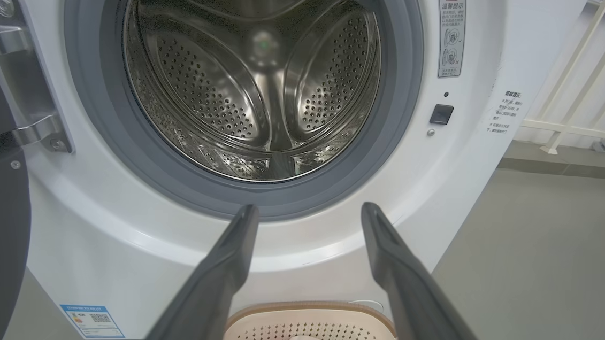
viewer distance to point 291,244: 0.362m.
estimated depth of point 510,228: 0.794m.
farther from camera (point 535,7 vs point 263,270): Point 263,270.
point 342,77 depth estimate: 0.500m.
